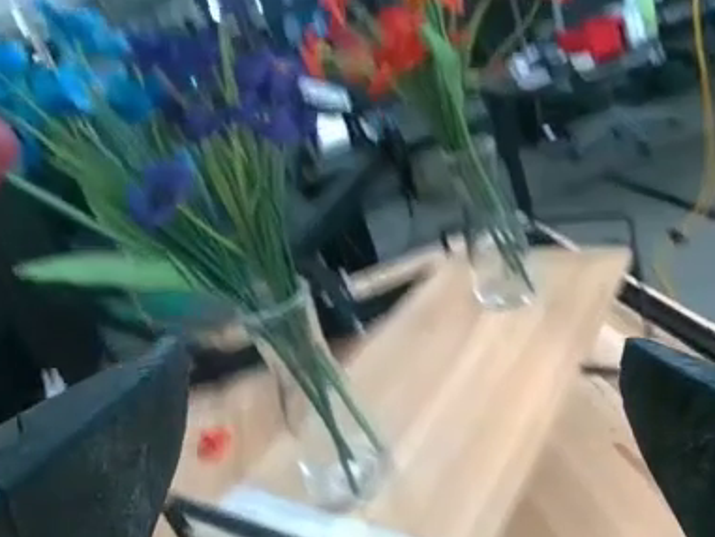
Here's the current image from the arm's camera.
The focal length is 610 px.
From where the picture was taken, the spot at pixel (710, 258) is about 7.7 feet away.
Between the spot at pixel (430, 444) and the spot at pixel (325, 213), the one lying at greater depth is the spot at pixel (325, 213).
The distance of the spot at pixel (393, 271) from the spot at pixel (601, 19) is about 6.5 feet.
Judging by eye, the spot at pixel (601, 19) is 8.1 feet from the camera.
The picture puts the spot at pixel (505, 15) at a depth of 12.2 feet.
